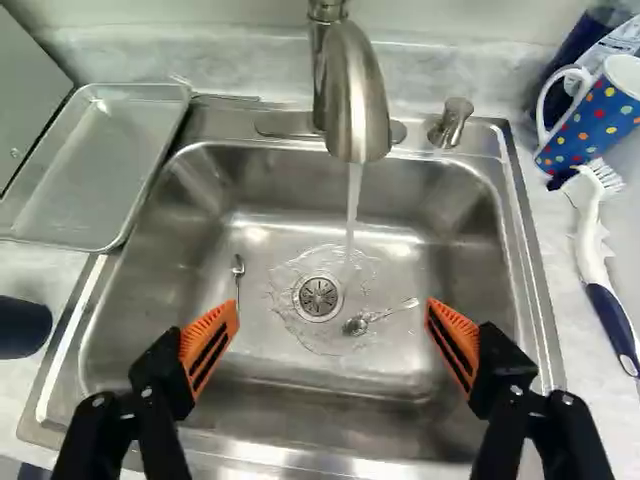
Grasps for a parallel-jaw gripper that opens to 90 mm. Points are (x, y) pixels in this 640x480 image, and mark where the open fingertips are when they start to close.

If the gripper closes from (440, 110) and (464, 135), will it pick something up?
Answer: Yes

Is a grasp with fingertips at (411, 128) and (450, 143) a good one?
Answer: No

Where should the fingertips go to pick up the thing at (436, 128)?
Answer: [[431, 116], [470, 130]]

